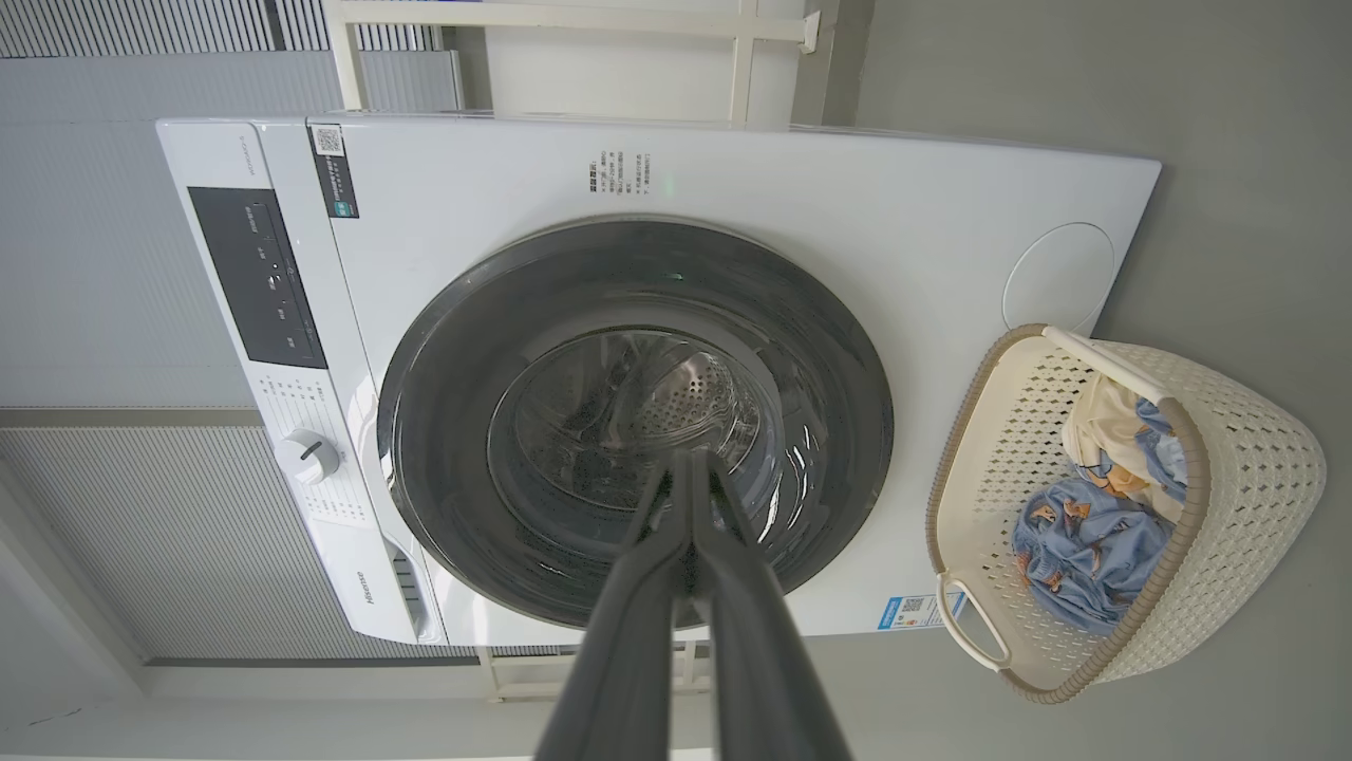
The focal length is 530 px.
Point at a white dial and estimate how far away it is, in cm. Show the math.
Position in the image: (307, 456)
Edges: (283, 439), (330, 474)
Apparent size = √((330 − 283)² + (474 − 439)²) = 59 px
Real size ≈ 5.1 cm
Distance = focal length × real size ÷ apparent size = 530 × 5.1 ÷ 59 = 45.8 cm
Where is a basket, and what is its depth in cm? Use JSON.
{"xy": [1255, 458], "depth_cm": 29.0}
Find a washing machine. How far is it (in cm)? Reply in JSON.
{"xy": [537, 299], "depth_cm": 37.8}
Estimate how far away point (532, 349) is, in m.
0.416
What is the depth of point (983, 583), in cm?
50.4
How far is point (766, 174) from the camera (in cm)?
38.4
